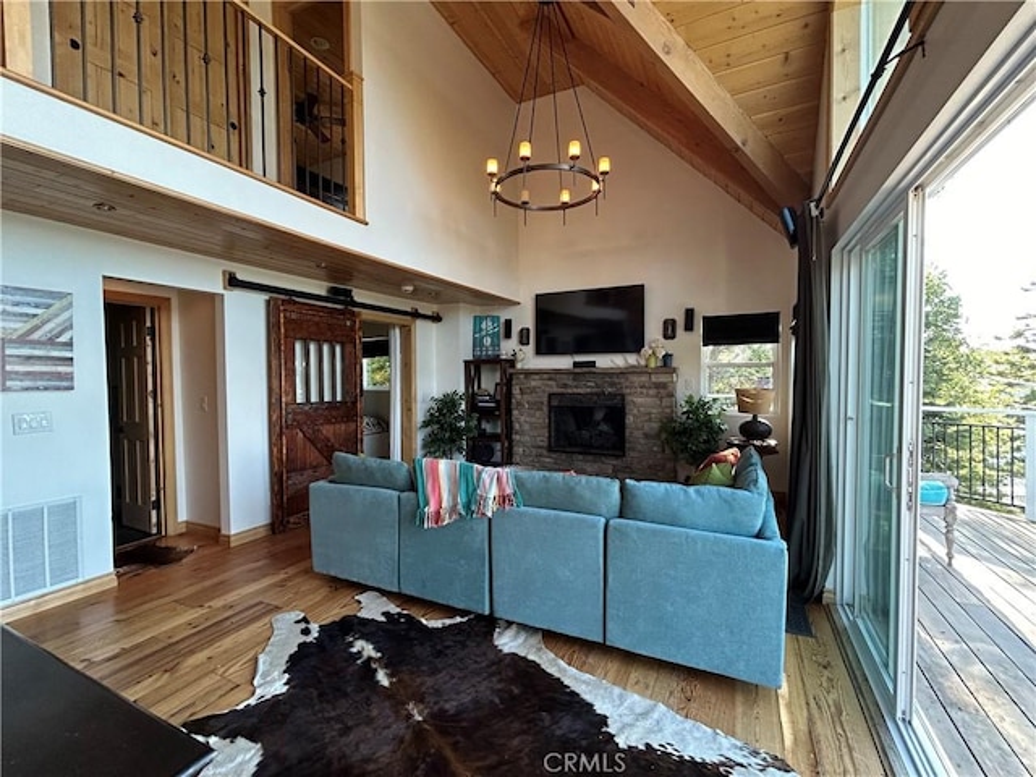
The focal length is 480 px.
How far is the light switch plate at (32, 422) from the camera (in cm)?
289.5
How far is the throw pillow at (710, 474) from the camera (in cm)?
259.4
